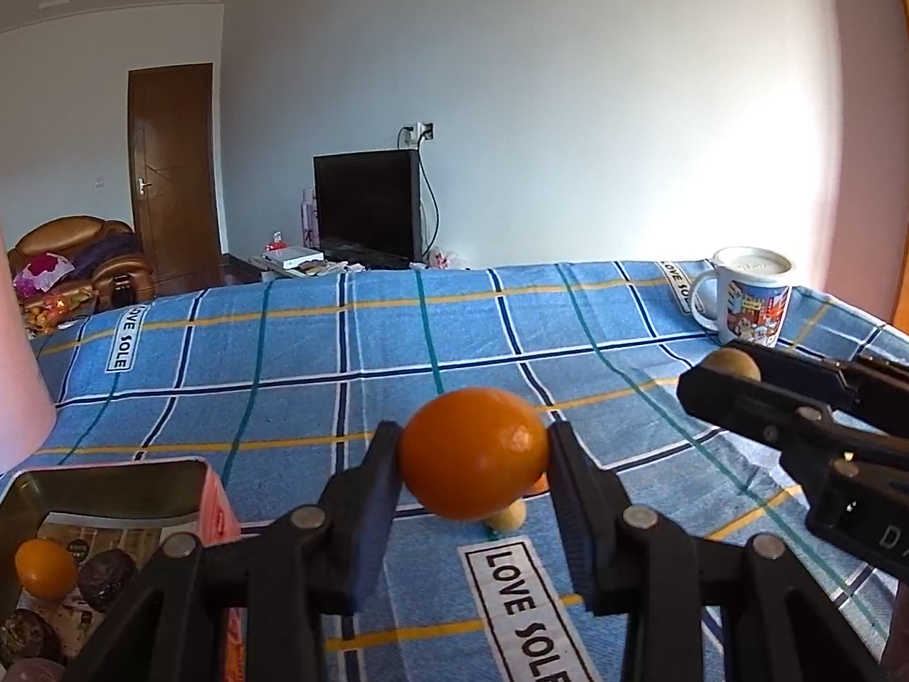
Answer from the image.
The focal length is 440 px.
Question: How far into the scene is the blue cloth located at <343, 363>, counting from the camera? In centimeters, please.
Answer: Somewhere near 36.6 cm.

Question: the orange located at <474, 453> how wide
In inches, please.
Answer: Best guess: 1.4 in.

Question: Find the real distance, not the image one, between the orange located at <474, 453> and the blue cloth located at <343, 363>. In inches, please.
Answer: Straight line: 11.4 in.

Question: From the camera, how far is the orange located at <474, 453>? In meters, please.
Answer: It's roughly 0.099 m from the lens.

